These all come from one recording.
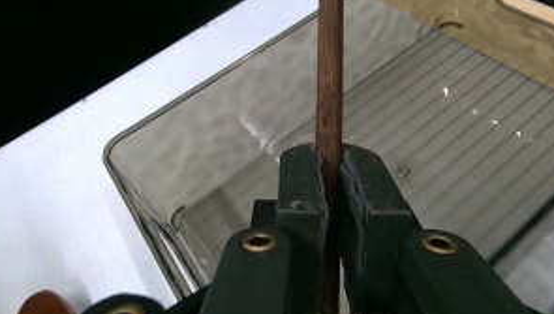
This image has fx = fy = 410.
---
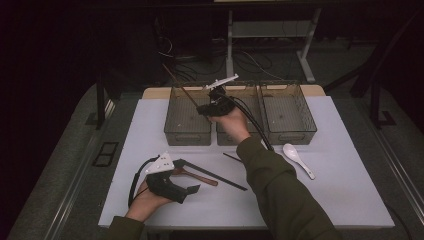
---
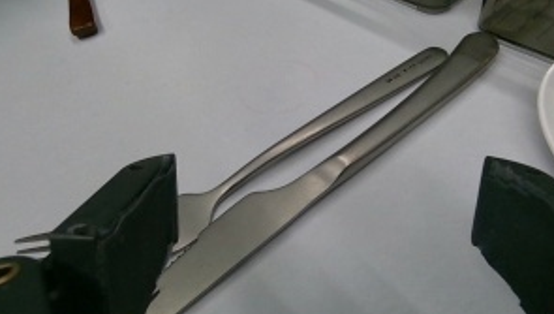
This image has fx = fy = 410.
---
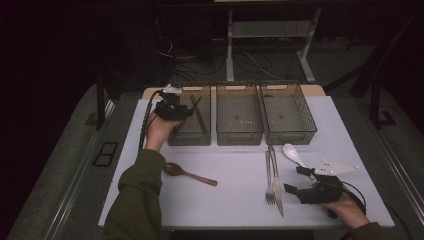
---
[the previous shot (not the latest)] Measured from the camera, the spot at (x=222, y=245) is 145 mm away.
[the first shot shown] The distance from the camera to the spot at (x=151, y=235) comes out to 170 mm.
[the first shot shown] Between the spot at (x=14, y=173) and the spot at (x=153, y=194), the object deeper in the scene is the spot at (x=14, y=173).
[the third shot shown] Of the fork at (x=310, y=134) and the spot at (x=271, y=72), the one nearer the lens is the fork at (x=310, y=134).
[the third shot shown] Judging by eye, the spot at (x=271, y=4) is 247 mm from the camera.
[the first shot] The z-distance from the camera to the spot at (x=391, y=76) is 289 mm.
